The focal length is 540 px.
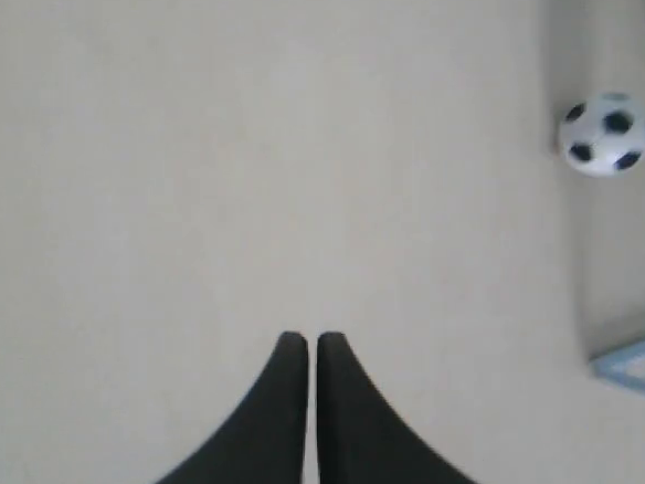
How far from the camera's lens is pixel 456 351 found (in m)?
0.22

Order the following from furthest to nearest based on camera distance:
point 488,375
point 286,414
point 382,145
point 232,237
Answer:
point 488,375
point 382,145
point 232,237
point 286,414

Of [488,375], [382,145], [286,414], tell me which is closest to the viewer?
[286,414]

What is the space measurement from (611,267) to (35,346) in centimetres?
23.4

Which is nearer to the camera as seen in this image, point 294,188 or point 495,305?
point 294,188

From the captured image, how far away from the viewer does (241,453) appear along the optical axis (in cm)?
7.2

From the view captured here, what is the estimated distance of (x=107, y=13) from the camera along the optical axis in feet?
0.53

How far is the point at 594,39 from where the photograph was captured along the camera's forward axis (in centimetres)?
24.6

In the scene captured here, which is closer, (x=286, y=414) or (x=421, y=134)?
(x=286, y=414)

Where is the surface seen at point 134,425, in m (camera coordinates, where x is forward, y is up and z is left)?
(0.168, -0.056, 0.057)

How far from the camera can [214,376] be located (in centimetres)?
17.7

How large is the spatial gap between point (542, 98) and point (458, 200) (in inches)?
2.46

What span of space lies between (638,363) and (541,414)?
2.44 inches

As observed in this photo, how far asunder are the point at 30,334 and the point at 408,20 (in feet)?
0.54

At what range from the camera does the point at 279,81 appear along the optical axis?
183mm

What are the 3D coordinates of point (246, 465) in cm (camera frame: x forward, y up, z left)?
(6.9, -2.8, 0.9)

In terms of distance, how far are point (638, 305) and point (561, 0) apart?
144mm

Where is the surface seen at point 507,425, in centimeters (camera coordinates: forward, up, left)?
(22.9, -7.6, -7.6)

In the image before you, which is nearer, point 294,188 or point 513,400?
point 294,188

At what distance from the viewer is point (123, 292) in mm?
165

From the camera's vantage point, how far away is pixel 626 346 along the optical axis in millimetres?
257

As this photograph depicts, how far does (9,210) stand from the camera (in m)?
0.15

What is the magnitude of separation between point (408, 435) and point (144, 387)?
113mm
